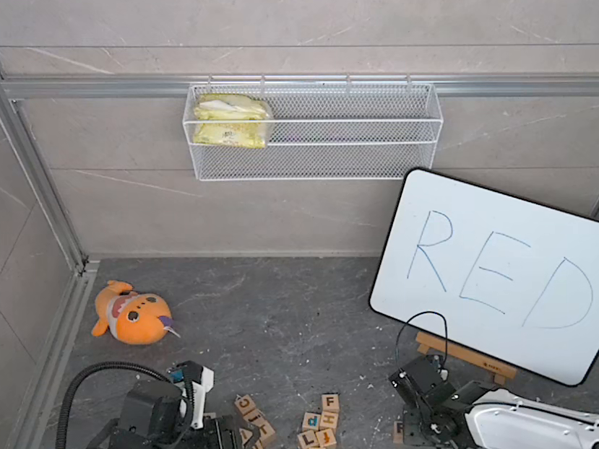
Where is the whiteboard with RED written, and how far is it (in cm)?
(540, 289), 92.2 cm
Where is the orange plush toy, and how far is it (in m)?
(134, 317), 1.011 m
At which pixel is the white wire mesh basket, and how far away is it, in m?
(229, 142), 0.882 m
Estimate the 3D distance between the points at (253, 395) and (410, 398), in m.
0.349
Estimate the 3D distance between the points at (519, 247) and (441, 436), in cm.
40.1
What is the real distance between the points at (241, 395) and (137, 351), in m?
0.254
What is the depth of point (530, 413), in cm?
58.6
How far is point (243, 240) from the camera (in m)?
1.249
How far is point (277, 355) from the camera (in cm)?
106.3
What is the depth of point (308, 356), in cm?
106.2
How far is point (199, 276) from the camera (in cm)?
120.1
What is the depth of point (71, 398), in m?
0.605
